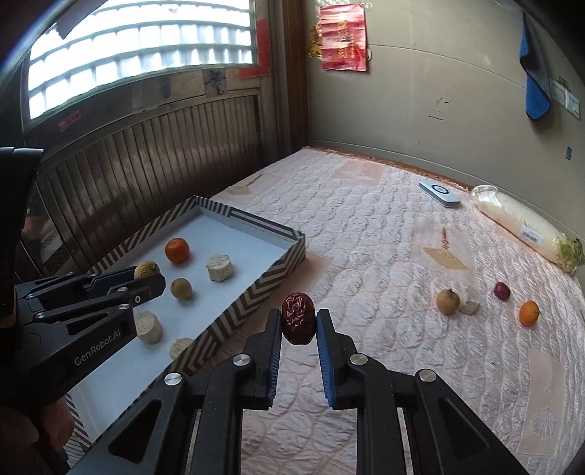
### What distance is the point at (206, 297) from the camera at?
Maybe 233 millimetres.

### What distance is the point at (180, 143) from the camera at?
Maybe 413 millimetres.

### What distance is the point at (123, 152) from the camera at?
Maybe 302 millimetres.

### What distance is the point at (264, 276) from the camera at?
Maybe 210 millimetres.

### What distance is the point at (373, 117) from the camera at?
Maybe 621 millimetres.

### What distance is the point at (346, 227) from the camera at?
Maybe 322 millimetres.

